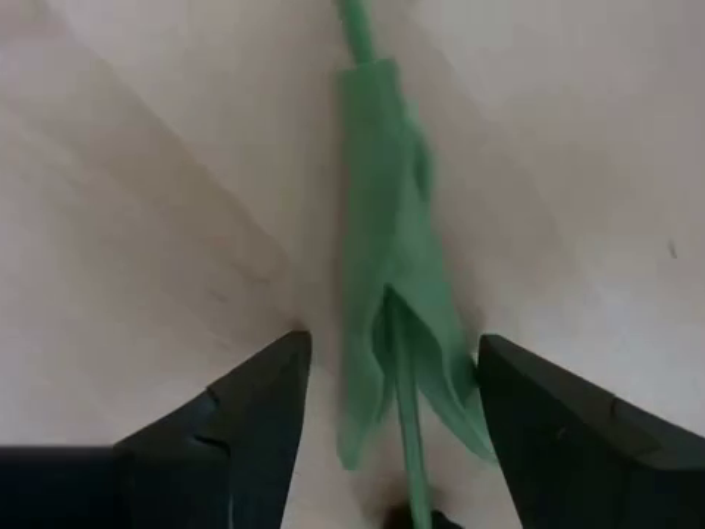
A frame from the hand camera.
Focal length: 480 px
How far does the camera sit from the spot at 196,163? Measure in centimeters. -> 9 cm
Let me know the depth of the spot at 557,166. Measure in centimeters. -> 10 cm
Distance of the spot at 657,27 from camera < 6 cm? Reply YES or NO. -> NO
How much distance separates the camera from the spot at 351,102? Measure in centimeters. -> 9 cm
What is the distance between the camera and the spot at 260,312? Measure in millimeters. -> 104 mm
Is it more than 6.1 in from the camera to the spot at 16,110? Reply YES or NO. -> NO
